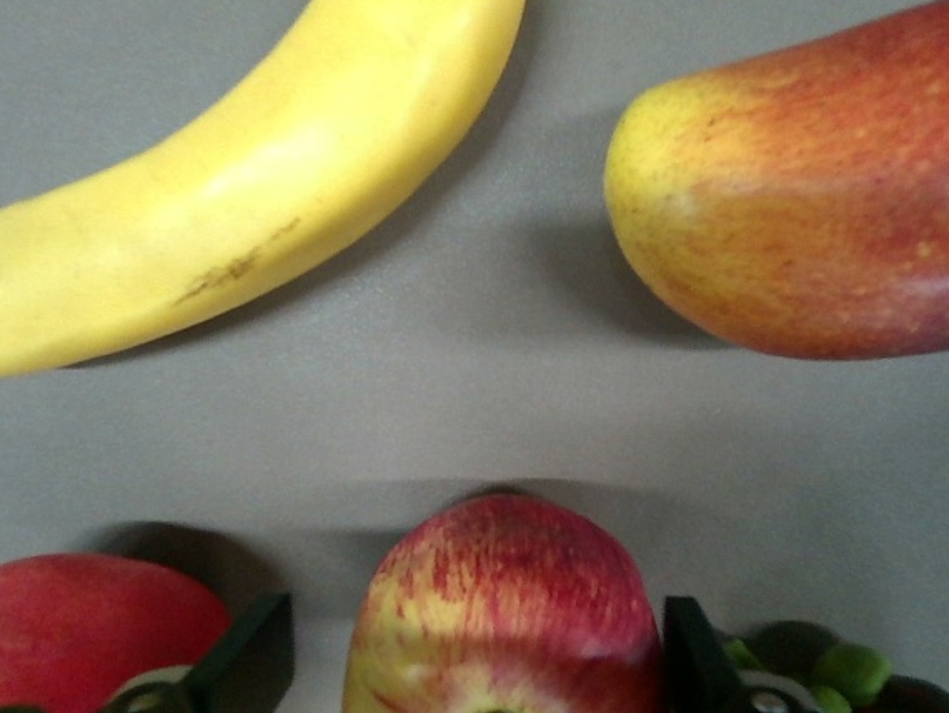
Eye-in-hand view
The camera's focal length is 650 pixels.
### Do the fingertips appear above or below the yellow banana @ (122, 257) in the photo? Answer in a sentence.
In the photo, the fingertips are below the yellow banana @ (122, 257).

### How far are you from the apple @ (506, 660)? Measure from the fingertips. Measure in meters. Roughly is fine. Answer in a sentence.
Measured from the fingertips, the apple @ (506, 660) is 0.05 m away.

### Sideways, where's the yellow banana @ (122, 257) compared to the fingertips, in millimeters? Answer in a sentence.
The lateral move that lines the hand up with the yellow banana @ (122, 257) is 70 mm left.

